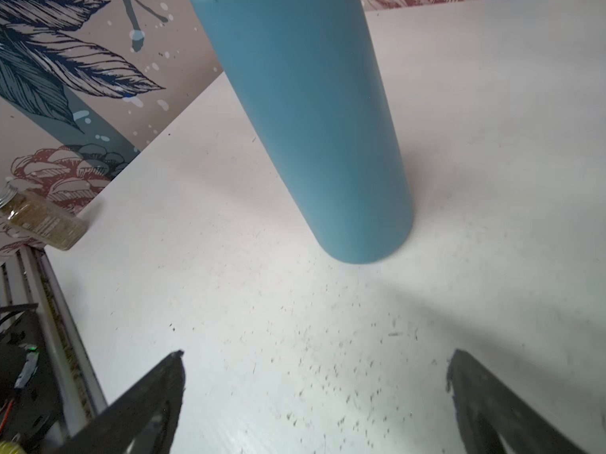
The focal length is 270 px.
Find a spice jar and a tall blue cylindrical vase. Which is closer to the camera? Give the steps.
Spice jar: pixel (32, 214), depth ≈ 41.4 cm
Tall blue cylindrical vase: pixel (286, 28), depth ≈ 11.0 cm
Compare the depths: 11.0 < 41.4
Closer: tall blue cylindrical vase
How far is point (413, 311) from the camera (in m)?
0.22
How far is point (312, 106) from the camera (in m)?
0.14
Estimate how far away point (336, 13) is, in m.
0.12
